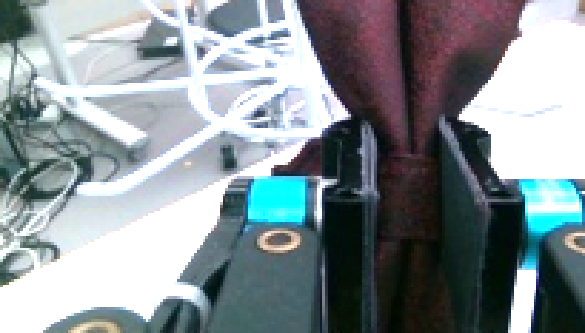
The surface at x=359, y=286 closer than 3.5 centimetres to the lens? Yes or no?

no

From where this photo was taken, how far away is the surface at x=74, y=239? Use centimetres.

142.8 centimetres

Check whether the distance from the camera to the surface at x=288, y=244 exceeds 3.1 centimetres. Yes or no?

yes

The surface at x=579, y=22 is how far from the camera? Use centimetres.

207.2 centimetres

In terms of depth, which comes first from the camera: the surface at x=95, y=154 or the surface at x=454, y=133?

the surface at x=454, y=133

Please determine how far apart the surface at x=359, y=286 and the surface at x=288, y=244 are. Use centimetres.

1.7 centimetres

